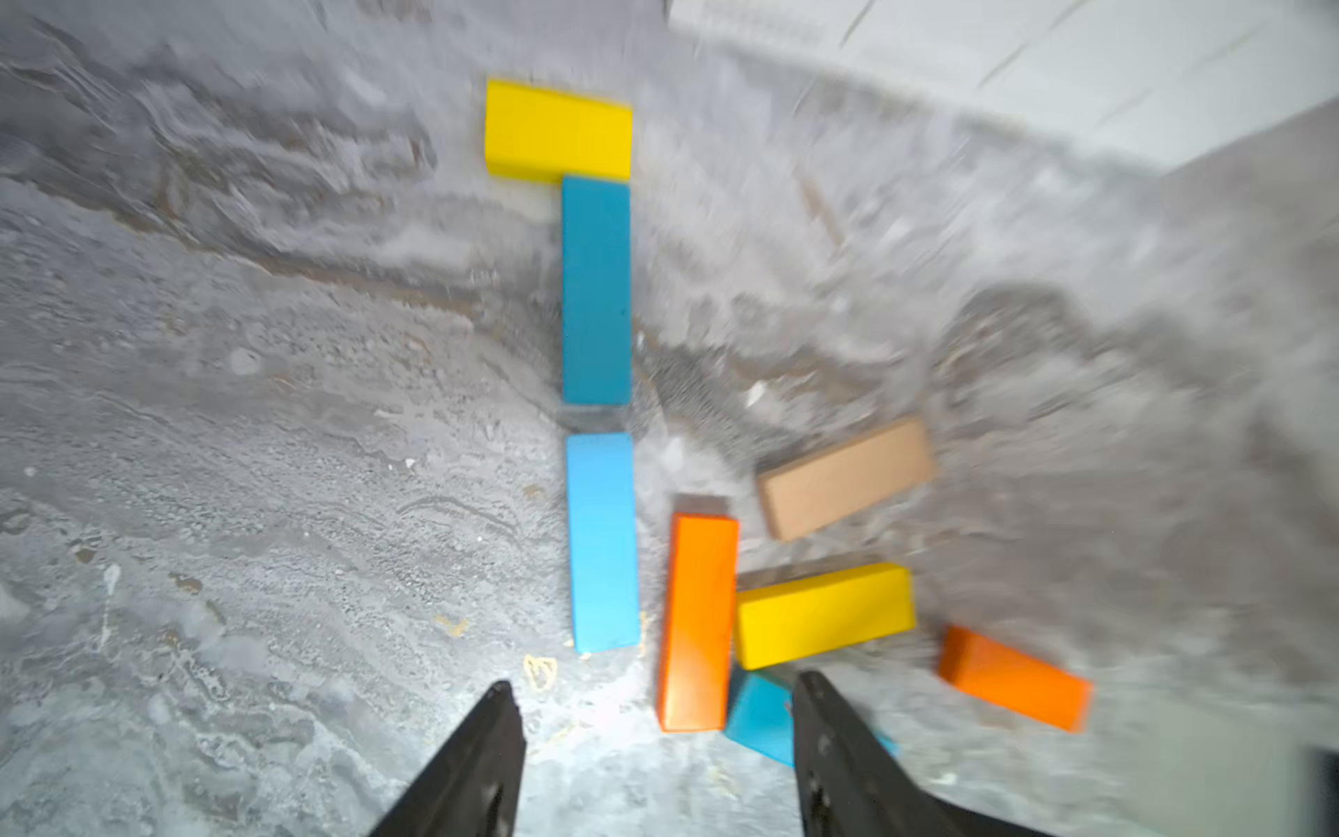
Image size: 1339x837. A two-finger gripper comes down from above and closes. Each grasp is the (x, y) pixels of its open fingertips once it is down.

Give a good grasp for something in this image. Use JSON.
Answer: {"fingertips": [[824, 419], [855, 527]]}

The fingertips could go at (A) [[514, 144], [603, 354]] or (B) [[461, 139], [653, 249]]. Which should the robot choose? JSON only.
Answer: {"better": "B", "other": "too_narrow"}

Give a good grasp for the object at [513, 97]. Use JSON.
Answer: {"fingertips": [[535, 254], [650, 262]]}

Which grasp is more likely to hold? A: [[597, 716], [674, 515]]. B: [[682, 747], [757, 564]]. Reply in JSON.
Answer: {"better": "B", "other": "finger_hits_object"}

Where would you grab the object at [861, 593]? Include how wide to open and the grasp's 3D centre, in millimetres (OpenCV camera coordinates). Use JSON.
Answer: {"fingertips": [[746, 756], [794, 559]], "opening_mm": 90, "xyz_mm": [55, 103, 225]}

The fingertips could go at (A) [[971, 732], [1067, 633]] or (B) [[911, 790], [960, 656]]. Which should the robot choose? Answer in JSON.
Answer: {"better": "A", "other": "finger_hits_object"}

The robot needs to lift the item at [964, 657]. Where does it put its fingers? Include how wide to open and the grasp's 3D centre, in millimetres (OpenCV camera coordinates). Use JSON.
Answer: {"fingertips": [[991, 721], [1019, 628]], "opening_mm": 49, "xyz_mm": [191, 126, 256]}

